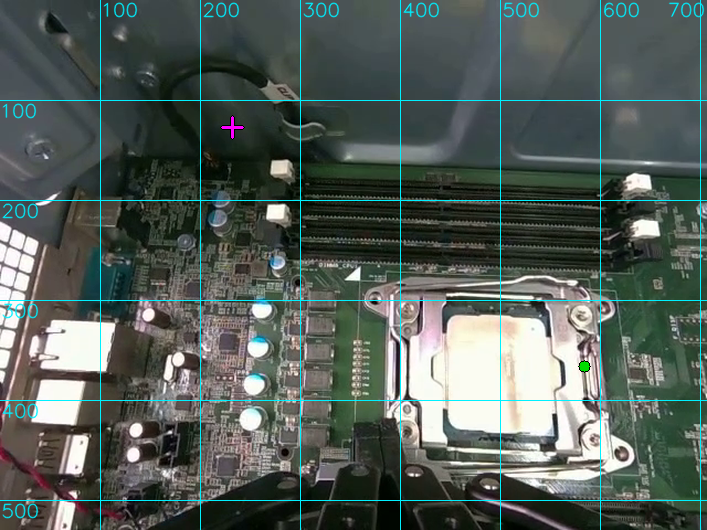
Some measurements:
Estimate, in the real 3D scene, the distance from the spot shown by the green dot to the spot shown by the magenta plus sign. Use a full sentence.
Taking depth into account, the spot shown by the green dot and the spot shown by the magenta plus sign are 169 mm apart.

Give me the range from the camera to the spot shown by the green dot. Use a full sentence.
The distance between the lens and the spot shown by the green dot is 168 mm.

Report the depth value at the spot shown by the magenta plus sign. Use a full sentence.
The spot shown by the magenta plus sign lies at roughly 179 mm from the camera.

